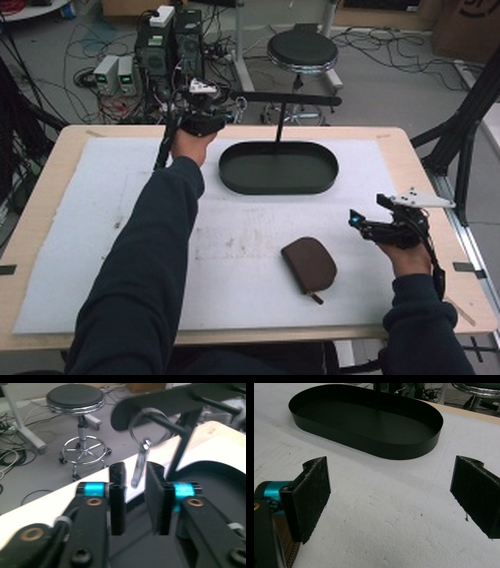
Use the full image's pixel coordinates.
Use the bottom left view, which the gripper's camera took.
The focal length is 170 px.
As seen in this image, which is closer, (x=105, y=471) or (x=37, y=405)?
(x=105, y=471)

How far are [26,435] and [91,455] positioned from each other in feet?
1.87

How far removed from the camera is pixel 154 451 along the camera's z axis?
41.7 cm

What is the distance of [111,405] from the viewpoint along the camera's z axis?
202.2 cm

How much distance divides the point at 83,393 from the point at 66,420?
88.7cm

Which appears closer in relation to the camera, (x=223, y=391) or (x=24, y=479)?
(x=223, y=391)

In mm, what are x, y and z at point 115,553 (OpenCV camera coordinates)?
(-10, 105, 227)

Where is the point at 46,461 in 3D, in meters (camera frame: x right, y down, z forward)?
(-0.585, -0.109, 1.265)

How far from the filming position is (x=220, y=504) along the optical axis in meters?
0.30

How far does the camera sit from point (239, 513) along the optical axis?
287mm

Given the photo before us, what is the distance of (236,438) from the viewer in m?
0.48

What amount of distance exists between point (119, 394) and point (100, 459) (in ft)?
4.54

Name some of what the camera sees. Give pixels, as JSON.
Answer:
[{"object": "metal key ring", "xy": [146, 421]}, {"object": "silver key", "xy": [139, 465]}]

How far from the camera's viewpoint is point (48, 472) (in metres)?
1.18

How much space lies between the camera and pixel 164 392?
134 mm

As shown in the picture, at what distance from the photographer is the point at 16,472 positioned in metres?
1.17

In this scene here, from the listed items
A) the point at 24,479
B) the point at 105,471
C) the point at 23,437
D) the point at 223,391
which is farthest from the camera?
the point at 23,437
